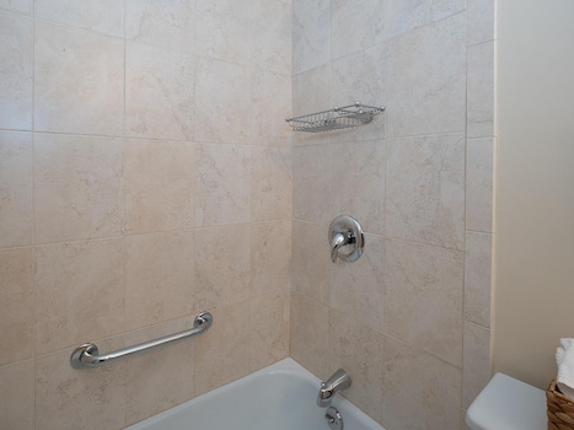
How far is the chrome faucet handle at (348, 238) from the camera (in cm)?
121.3
